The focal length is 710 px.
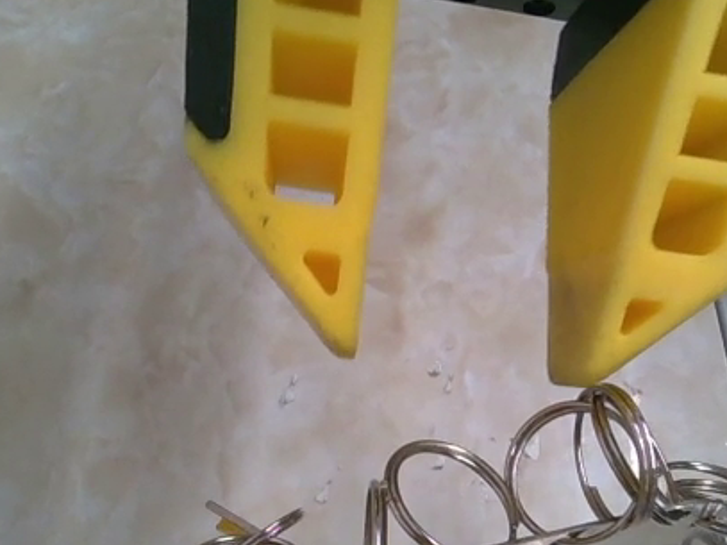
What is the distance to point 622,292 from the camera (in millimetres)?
99

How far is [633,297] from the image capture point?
0.10 metres

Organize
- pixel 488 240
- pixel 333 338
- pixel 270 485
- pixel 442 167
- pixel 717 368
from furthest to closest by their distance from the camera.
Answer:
pixel 442 167 → pixel 488 240 → pixel 717 368 → pixel 270 485 → pixel 333 338

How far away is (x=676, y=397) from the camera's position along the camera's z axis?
1.083 ft

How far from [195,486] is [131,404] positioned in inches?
2.11

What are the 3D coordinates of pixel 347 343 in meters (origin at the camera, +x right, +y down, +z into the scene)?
(-0.002, 0.010, 0.099)

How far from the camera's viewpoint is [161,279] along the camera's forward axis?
1.217 ft

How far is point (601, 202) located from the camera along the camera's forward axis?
0.11m

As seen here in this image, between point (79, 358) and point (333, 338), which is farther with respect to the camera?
point (79, 358)

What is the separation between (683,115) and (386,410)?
25.3 centimetres

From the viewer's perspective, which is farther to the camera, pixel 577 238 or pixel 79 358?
pixel 79 358

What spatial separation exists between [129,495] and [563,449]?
0.20m

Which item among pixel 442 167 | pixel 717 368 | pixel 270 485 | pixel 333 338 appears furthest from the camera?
pixel 442 167

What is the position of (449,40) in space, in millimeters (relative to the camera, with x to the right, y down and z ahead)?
(55, -149, 467)

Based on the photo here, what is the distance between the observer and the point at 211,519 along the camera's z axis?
0.30 meters

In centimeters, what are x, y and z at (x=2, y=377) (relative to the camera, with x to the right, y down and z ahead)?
(-17.8, 5.2, 34.2)

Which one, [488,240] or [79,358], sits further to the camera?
[488,240]

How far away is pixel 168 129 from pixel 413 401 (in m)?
0.22

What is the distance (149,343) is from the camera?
35.1cm

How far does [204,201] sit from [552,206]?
29.6cm

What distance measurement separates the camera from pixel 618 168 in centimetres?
10.4

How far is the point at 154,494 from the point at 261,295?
11.2cm

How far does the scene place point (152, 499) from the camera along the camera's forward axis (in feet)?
1.01
